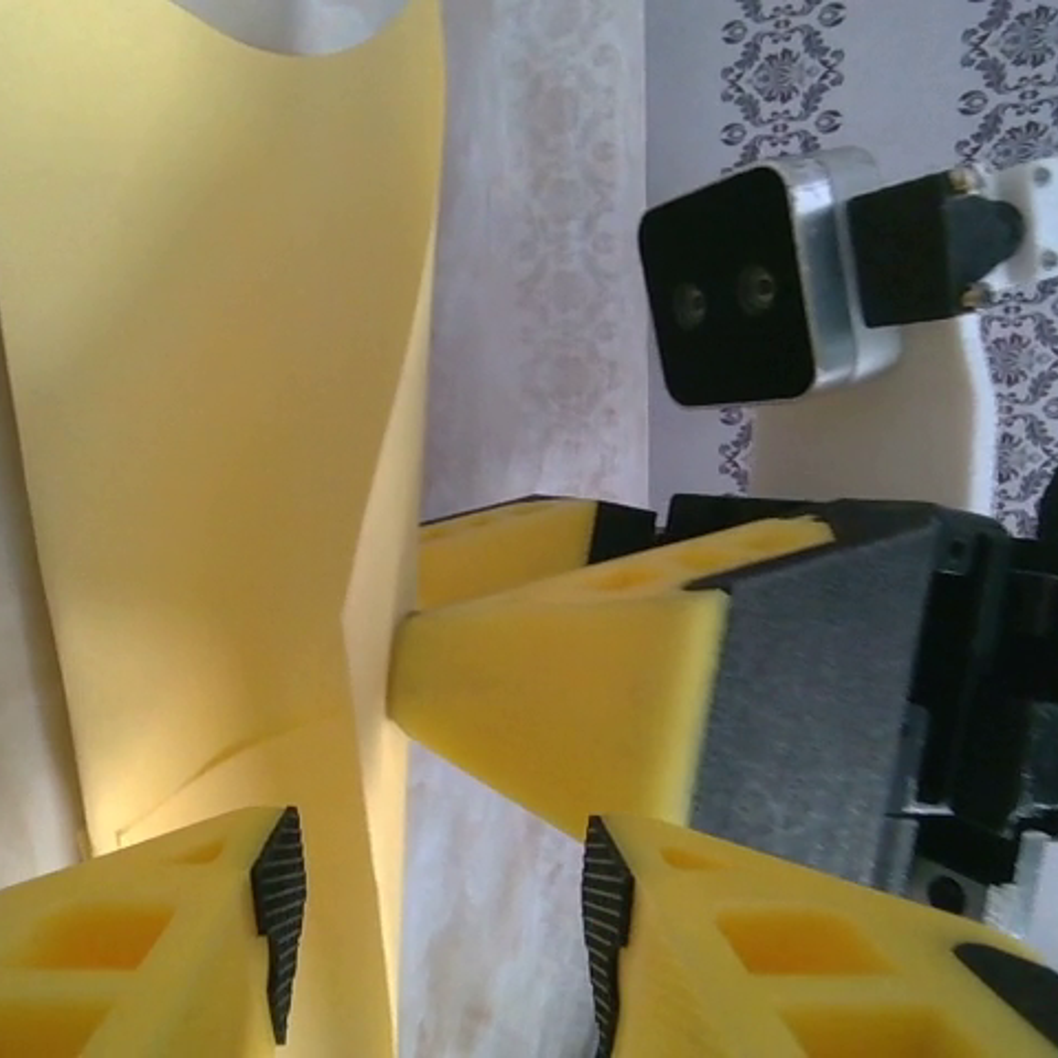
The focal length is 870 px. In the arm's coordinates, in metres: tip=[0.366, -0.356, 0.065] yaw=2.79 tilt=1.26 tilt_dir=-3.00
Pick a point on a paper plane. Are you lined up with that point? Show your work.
Paper plane: pixel (188, 331)
Going straight down, the gripper lands at: (114, 807)
Gap right in the picture ≈ 0.013 m
Gap up in the picture ≈ 0.063 m
Picture right, in the arm's axes = (cos(yaw), sin(yaw)) = (cos(2.79), sin(2.79)) = (-0.939, 0.344)
Picture up, in the arm's axes = (-sin(yaw), cos(yaw)) = (-0.344, -0.939)
Move = gap right · picture right + gap up · picture up = 0.013 · (-0.939, 0.344) + 0.063 · (-0.344, -0.939) = (-0.034, -0.055) m
Goal = tip + move = (0.366, -0.356) + (-0.034, -0.055) = (0.332, -0.411) m
Distance to move = √((-0.034)² + (-0.055)²) = 0.065 m
Lined up (within 0.02 m)? 0.065 ≥ 0.02, so no
